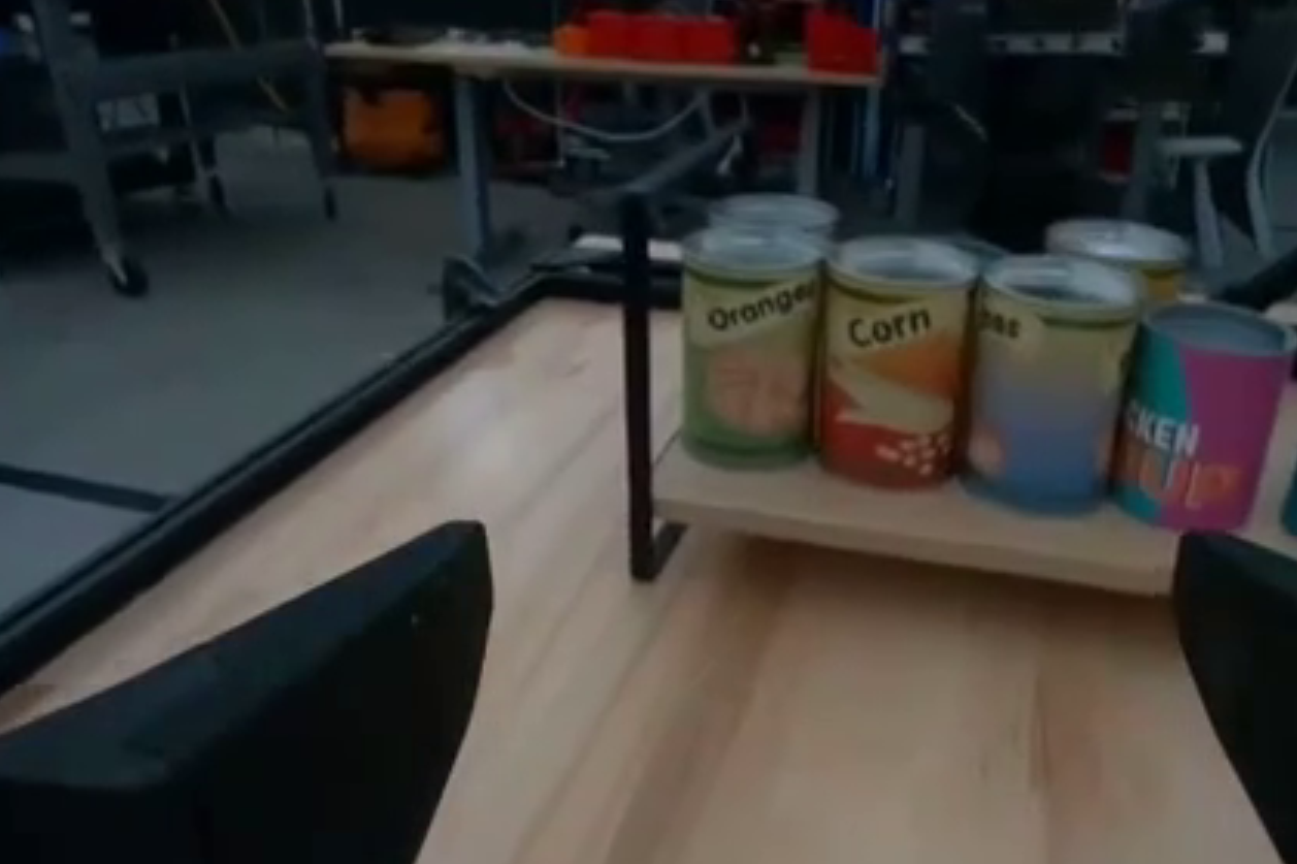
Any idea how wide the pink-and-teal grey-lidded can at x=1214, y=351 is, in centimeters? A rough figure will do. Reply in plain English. The real-world width of the pink-and-teal grey-lidded can at x=1214, y=351 is close to 6 centimeters.
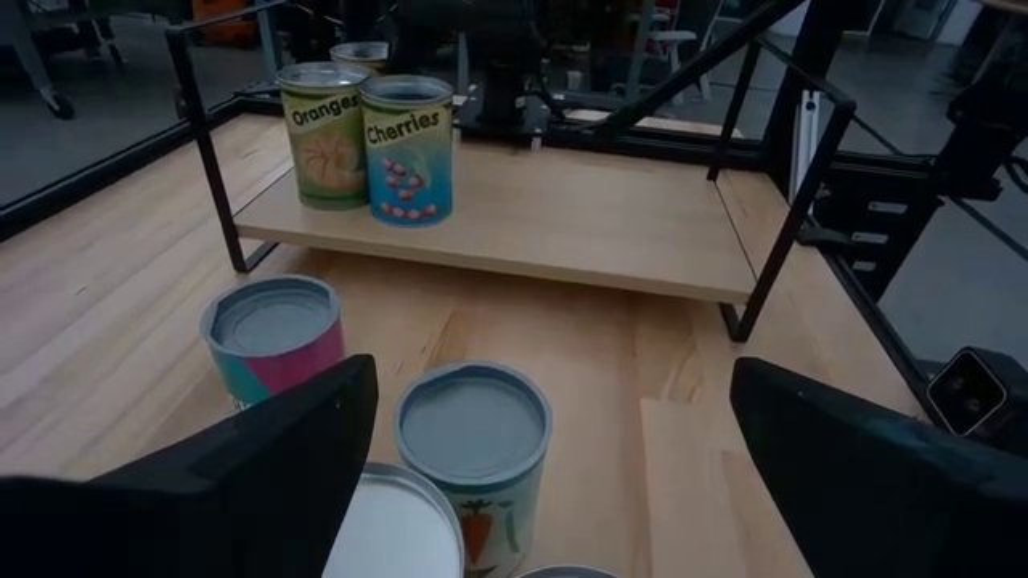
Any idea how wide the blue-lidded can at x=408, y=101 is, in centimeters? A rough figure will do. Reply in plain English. The real-world width of the blue-lidded can at x=408, y=101 is close to 6 centimeters.
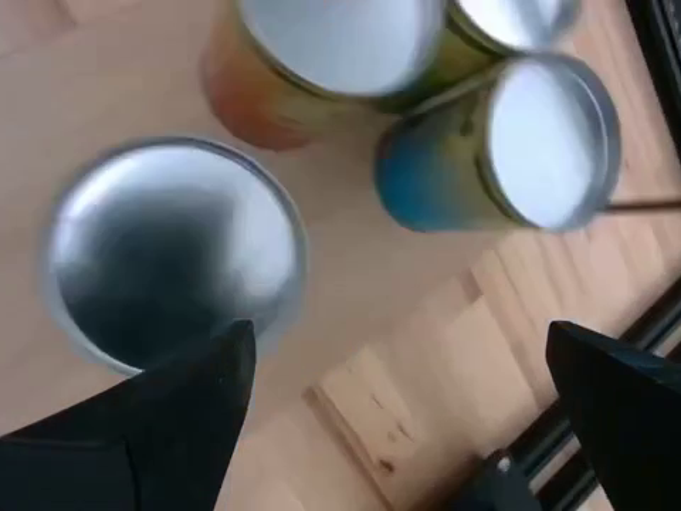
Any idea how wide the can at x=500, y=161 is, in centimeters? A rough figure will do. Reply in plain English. The real-world width of the can at x=500, y=161 is close to 6 centimeters.
